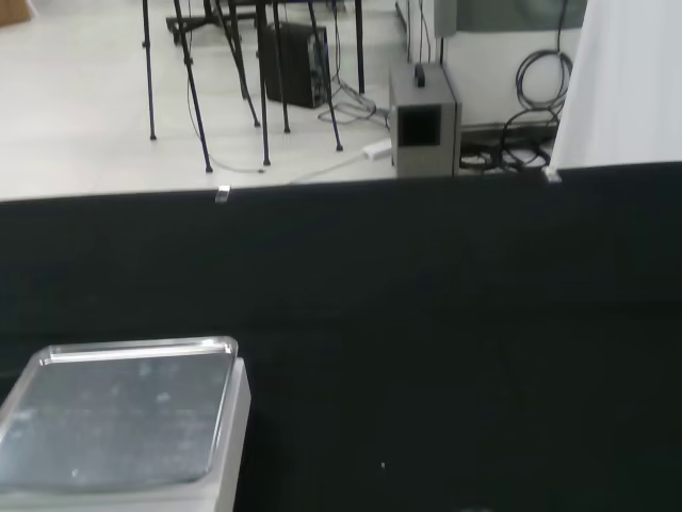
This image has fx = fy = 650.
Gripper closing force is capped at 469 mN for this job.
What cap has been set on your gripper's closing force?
469 mN
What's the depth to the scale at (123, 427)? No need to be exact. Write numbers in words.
fifty-one centimetres
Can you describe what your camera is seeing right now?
A dark surface fills most of the view, with a shiny metal tray-like top on a pale base at the lower left. Beyond the far edge there is a light floor with thin black stand legs, boxy equipment and loose cables. A white sheet or curtain hangs at the upper right.
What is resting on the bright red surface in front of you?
The surface is black, not red, and a metal-topped device with a pale base is on it.
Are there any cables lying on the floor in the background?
Yes, there are.
